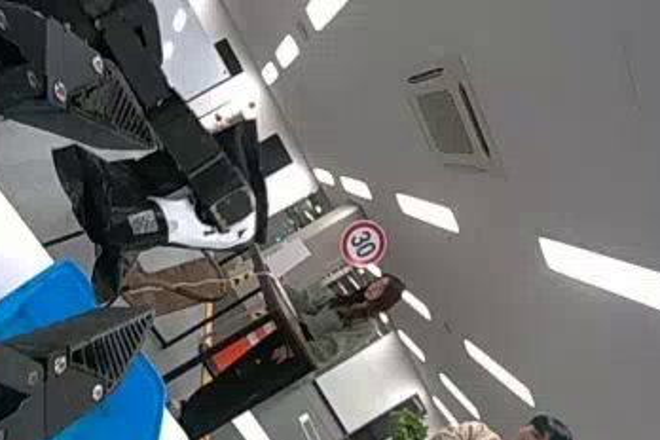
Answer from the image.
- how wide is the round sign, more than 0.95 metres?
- no
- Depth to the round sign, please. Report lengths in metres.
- 4.0 metres
